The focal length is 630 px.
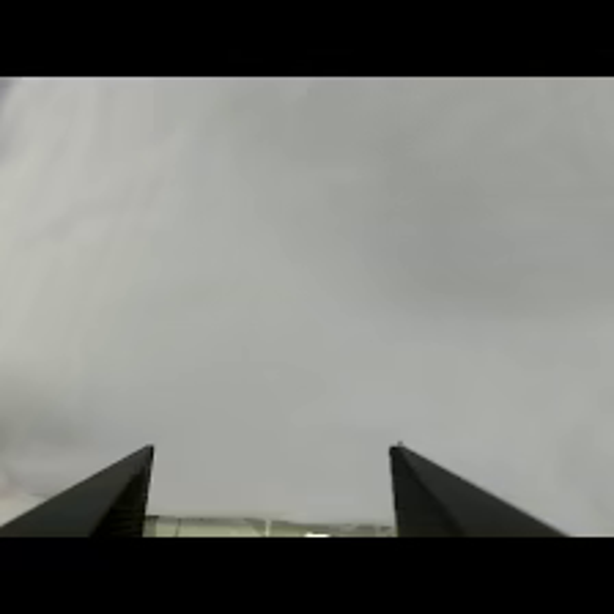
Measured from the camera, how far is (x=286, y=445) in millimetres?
296

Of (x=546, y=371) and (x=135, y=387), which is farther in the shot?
(x=135, y=387)

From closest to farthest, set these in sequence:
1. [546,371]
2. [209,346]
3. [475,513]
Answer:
[475,513], [546,371], [209,346]

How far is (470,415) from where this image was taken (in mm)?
229

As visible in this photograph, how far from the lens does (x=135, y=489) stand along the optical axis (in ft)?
0.569

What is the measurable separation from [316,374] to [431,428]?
0.055 metres

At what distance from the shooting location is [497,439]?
22.6cm

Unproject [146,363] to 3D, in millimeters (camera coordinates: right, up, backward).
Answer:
(-67, -12, -350)

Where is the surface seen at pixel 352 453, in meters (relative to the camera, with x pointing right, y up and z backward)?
(0.037, -0.049, -0.271)

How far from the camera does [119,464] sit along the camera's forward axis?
177mm

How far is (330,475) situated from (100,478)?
0.461ft

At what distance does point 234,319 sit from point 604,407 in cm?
15.8

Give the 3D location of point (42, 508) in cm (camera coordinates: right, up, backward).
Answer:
(-5.2, -3.9, -14.5)

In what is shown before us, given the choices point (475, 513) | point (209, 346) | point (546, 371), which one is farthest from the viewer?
point (209, 346)

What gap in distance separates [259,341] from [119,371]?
0.383 ft

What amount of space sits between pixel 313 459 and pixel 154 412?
0.365ft

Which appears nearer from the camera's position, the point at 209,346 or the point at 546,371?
the point at 546,371

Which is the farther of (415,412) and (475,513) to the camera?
(415,412)

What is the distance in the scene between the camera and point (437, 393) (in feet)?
0.772

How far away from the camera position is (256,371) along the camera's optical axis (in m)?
0.295

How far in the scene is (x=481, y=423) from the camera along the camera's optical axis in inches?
8.95

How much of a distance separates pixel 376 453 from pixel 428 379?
0.147 ft

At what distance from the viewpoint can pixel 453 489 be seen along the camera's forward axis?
159mm
